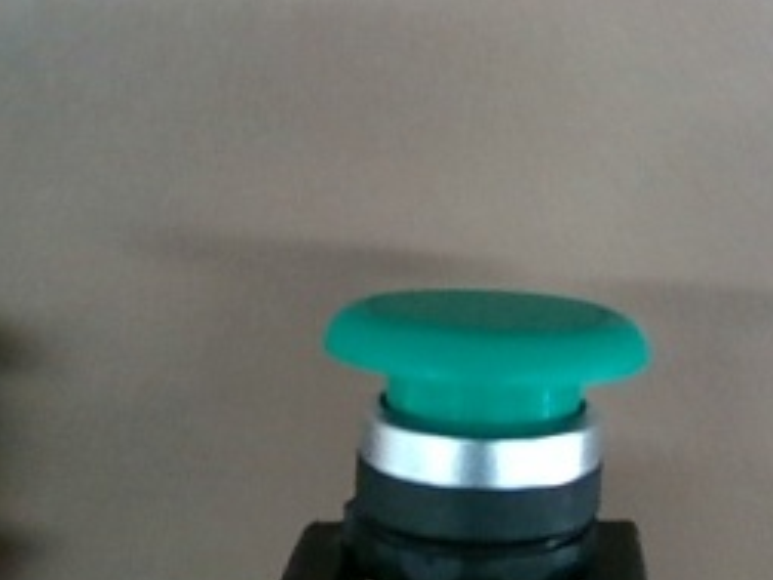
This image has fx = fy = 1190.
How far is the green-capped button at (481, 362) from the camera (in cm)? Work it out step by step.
Actual size ≈ 3.6 cm
Opposite edges: (348, 362), (645, 362)
Size in the image = 645 − 348 = 297 px
Depth = focal length × actual size ÷ size in the image = 1190 × 3.6 ÷ 297 = 14.4 cm
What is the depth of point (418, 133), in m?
0.19
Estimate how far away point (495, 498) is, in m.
0.13
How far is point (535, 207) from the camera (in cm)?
19.4
